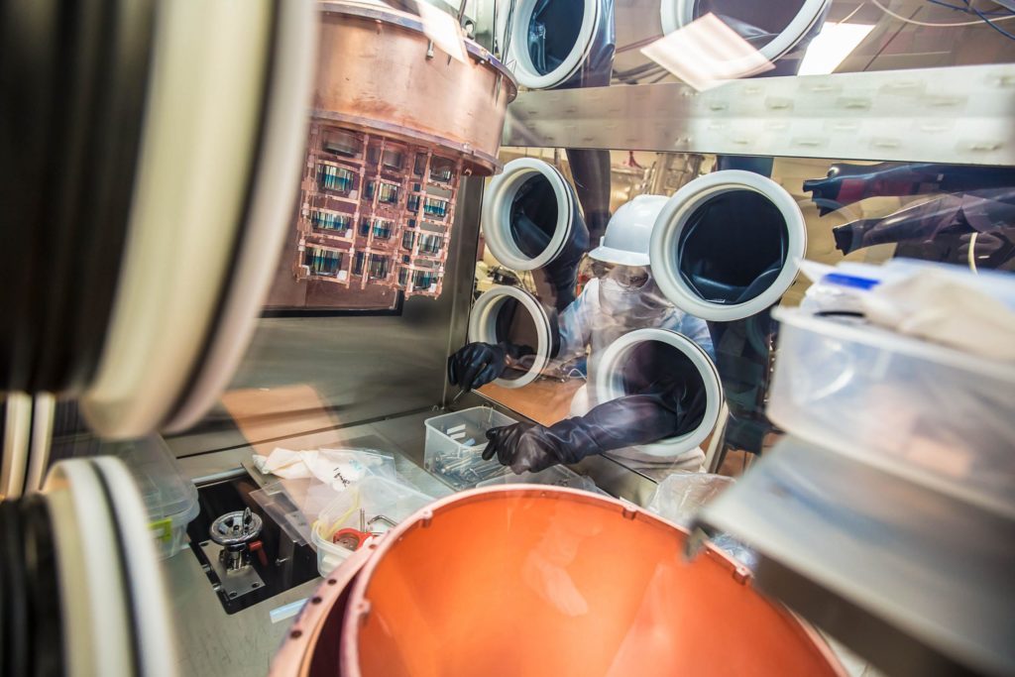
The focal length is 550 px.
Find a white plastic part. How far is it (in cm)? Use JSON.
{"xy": [685, 212], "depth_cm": 92.6}
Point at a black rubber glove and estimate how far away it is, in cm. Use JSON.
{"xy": [597, 429], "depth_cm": 99.2}
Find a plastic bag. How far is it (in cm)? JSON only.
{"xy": [328, 465], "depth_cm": 104.8}
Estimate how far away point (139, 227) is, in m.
0.390
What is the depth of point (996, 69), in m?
0.694
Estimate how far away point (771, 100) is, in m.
0.844
